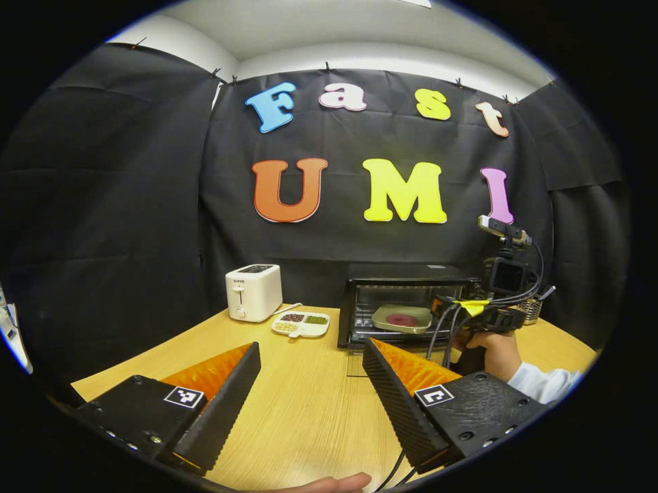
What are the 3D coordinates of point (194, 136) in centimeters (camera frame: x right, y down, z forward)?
(-54.8, -53.0, 67.6)

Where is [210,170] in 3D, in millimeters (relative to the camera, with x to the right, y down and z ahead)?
(-490, -365, 768)

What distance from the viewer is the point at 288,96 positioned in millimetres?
797

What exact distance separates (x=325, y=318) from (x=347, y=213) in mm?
432

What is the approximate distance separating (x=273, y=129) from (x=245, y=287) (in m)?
0.76

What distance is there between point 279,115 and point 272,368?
105.0cm

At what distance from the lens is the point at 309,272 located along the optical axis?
81.4 cm

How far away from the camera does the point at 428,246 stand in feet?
2.53

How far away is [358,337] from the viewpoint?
1.460 feet

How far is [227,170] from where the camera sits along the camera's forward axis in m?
0.78

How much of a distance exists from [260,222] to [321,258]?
28.5 cm

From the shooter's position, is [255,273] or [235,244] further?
[235,244]

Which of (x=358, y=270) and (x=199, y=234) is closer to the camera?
(x=358, y=270)

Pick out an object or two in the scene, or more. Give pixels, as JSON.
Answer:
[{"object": "oven", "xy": [401, 301]}]

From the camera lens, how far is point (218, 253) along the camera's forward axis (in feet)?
2.75

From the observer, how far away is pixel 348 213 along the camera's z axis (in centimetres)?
80.5

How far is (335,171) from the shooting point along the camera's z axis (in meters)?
0.81

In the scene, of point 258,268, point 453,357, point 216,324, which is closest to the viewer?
point 453,357
